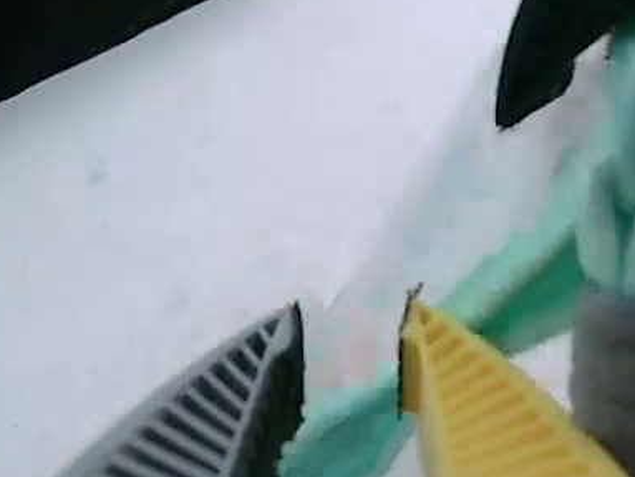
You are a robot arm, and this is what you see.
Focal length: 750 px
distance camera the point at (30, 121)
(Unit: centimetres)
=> 43 centimetres
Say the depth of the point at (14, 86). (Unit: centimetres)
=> 61 centimetres
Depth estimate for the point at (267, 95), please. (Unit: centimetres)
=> 41 centimetres
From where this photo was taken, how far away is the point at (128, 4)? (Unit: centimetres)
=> 62 centimetres
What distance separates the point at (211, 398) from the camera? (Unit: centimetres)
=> 11 centimetres
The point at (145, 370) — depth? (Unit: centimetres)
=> 31 centimetres
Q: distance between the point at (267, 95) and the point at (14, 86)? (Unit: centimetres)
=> 30 centimetres
